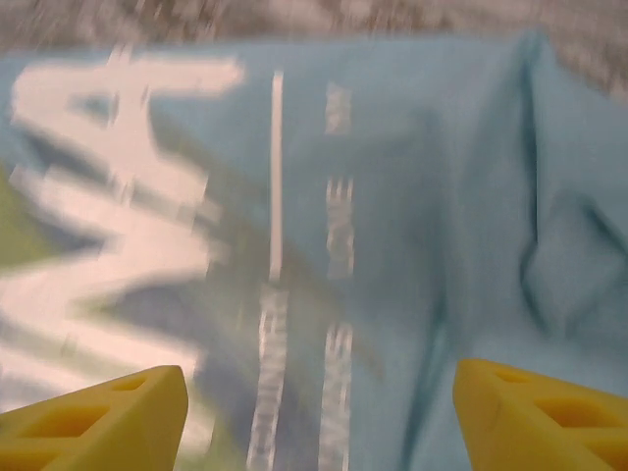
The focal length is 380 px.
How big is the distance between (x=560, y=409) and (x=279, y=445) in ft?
0.390

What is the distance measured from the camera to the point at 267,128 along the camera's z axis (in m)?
0.181

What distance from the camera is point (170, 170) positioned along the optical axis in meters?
0.176

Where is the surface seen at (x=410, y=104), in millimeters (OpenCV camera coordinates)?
(46, -64, 186)

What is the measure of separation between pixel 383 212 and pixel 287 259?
0.049 m

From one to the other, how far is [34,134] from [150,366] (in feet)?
0.423

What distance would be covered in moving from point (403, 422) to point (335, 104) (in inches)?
5.86

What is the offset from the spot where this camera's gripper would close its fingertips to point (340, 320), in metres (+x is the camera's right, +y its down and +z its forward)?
(0.010, 0.001, 0.074)

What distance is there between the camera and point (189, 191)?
0.576 feet

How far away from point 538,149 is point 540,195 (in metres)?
0.022

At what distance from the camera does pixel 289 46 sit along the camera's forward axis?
197 millimetres

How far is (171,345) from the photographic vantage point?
17.4 centimetres

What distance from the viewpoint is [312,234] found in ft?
0.570

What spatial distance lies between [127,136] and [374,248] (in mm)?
127

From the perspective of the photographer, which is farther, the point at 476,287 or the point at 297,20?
the point at 297,20

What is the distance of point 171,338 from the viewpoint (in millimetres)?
174

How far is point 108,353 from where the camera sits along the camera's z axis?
0.575 feet

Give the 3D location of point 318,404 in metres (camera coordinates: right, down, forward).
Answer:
(0.001, 0.072, 0.163)

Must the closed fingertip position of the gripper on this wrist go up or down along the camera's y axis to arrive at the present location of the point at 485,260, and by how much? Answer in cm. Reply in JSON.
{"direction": "up", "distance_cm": 2.4}

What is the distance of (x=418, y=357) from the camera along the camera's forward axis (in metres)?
0.164

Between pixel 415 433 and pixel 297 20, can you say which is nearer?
pixel 415 433

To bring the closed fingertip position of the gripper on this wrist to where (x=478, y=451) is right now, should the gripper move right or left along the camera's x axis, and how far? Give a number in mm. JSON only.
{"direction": "right", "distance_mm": 35}

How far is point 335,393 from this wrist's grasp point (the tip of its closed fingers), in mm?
79

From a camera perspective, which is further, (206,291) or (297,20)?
(297,20)

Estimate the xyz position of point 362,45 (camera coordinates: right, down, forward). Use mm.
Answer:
(24, -97, 194)
